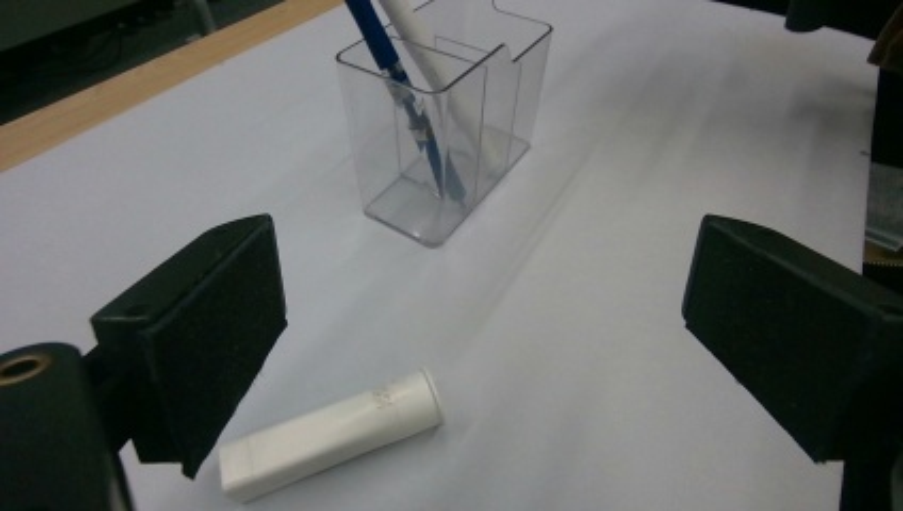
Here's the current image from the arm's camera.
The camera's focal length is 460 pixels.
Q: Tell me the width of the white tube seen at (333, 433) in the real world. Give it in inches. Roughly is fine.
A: 1 in
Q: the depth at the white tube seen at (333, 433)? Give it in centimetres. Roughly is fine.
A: 18 cm
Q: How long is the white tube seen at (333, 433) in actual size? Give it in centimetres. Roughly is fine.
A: 9 cm
